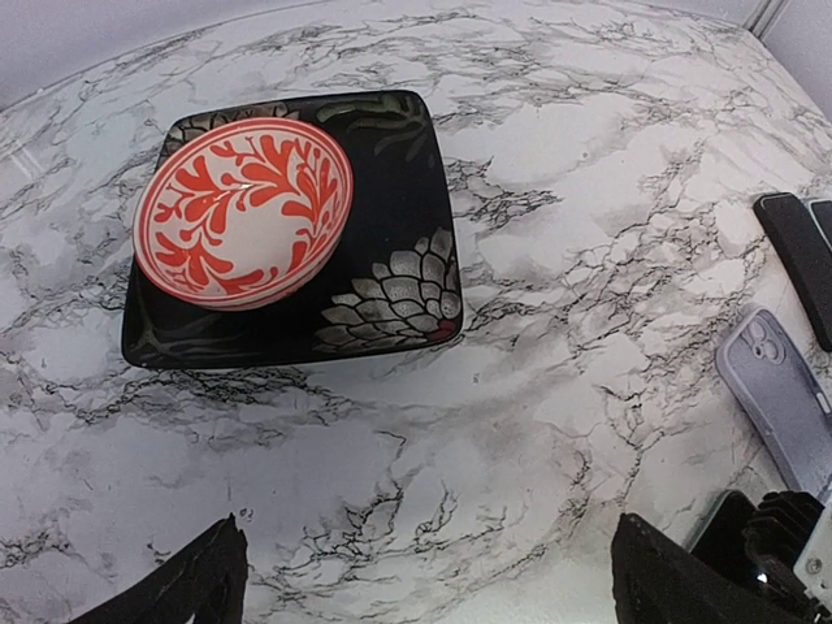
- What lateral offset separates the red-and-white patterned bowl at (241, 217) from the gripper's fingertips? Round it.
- 11 cm to the left.
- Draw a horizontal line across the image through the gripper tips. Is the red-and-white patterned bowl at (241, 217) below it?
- No.
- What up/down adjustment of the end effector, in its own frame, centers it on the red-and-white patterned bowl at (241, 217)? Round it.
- 4 cm up.
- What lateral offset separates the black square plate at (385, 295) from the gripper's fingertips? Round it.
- 2 cm to the left.
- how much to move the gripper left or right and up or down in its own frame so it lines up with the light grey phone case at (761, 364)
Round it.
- 24 cm to the right and 5 cm down.
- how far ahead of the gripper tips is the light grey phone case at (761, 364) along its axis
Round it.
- Approx. 15 cm.
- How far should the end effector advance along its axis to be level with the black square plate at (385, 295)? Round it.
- Approx. 16 cm.
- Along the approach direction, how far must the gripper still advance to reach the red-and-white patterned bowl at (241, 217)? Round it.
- Approx. 18 cm.
